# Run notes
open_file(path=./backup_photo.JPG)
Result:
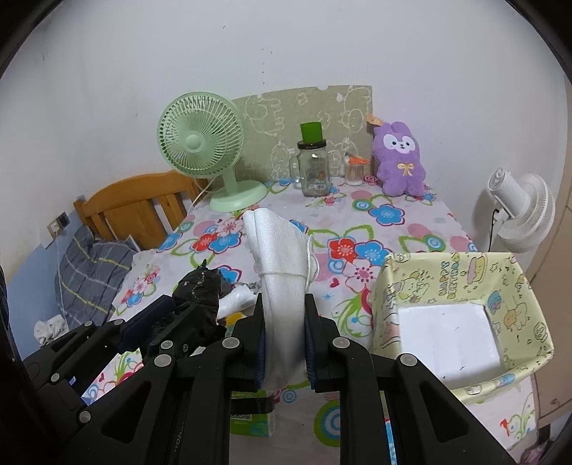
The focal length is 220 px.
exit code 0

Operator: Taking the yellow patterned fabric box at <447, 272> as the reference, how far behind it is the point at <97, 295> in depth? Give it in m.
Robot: 0.446 meters
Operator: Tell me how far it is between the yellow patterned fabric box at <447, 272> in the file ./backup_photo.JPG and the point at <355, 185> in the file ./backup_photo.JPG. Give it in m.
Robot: 0.423 meters
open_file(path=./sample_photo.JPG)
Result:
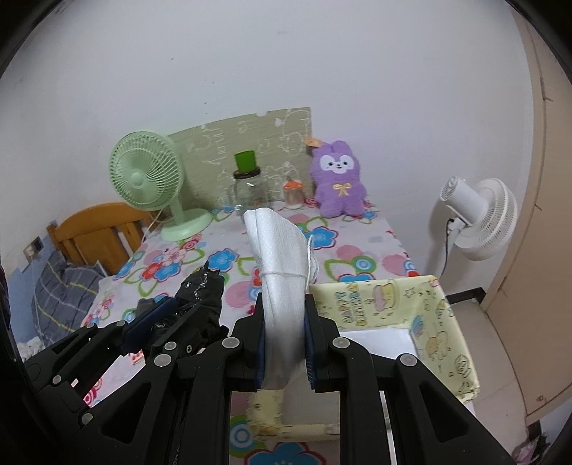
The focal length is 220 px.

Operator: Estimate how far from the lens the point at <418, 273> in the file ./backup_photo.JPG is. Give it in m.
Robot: 0.211 meters
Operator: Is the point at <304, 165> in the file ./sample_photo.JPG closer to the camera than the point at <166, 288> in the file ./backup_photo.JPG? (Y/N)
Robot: N
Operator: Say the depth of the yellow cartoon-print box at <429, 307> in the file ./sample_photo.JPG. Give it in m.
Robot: 0.206 meters
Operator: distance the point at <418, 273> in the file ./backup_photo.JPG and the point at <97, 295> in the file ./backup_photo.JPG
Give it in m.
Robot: 1.025 meters
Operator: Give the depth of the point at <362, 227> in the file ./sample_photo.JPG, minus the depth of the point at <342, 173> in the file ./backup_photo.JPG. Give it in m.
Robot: -0.136 meters
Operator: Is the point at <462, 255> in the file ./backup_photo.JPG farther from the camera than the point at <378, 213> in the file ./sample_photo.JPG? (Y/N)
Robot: N
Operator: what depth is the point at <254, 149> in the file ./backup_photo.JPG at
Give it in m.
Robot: 0.634 meters
